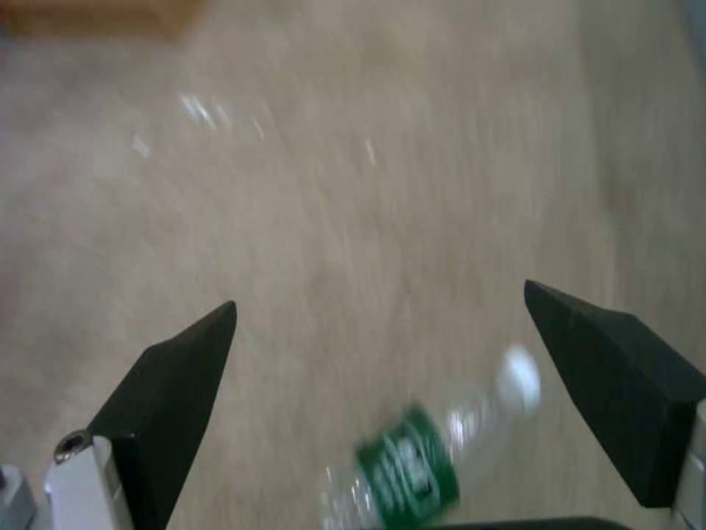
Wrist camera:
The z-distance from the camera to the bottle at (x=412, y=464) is 22.4 cm.
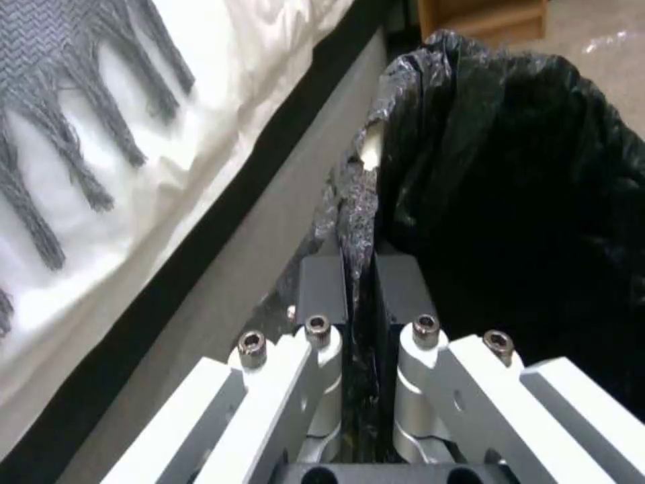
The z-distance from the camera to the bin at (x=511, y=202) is 19.3 cm.
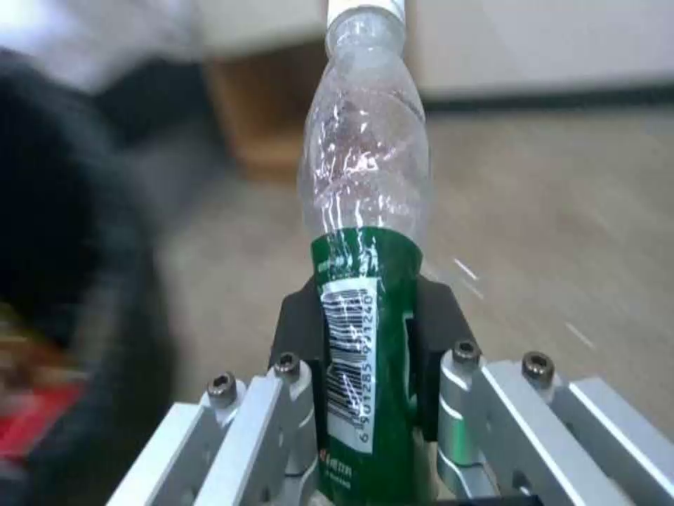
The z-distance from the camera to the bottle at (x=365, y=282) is 10.4 cm.
